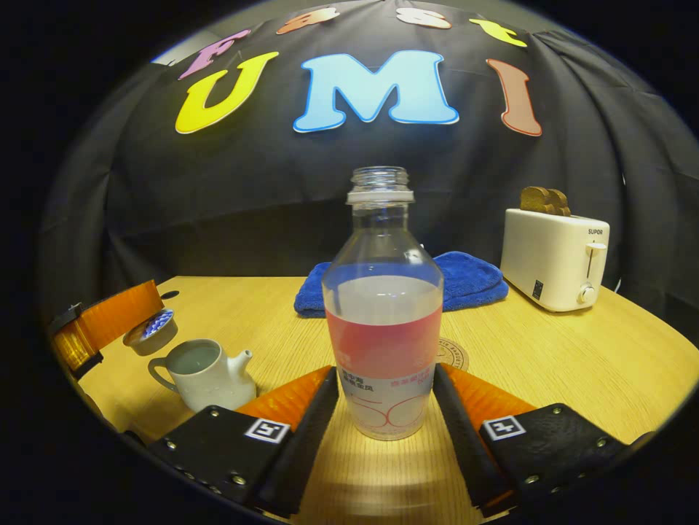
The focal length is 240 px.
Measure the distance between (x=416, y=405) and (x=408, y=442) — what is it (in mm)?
53

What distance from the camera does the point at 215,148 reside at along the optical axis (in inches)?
18.13

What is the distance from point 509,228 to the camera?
0.370 meters

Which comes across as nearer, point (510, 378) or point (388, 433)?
point (388, 433)

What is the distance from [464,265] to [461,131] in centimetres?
33.3

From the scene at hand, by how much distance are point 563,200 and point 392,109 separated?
39.4cm

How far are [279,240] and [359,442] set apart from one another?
48.0 cm

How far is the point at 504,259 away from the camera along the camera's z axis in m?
0.399

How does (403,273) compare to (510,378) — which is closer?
(403,273)

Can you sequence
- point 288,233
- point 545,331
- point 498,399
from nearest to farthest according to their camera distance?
point 498,399, point 545,331, point 288,233

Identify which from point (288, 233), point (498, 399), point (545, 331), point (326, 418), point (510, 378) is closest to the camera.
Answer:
point (498, 399)

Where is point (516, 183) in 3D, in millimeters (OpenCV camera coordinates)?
(375, -214, 398)

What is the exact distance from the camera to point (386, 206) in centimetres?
9.5

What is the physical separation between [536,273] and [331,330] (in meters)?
0.342

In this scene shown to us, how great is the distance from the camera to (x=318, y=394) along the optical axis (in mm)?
102

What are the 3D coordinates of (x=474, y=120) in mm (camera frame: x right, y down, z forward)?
(261, -368, 366)

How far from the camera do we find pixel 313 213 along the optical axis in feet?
1.599

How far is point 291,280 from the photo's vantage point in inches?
20.75

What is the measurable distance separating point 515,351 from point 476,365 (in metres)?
0.059

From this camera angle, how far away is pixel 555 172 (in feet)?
1.203

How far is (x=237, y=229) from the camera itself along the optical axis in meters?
0.529

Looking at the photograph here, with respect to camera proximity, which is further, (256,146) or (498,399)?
(256,146)

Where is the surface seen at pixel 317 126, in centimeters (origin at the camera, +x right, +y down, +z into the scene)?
(-8.1, -33.3, 41.8)
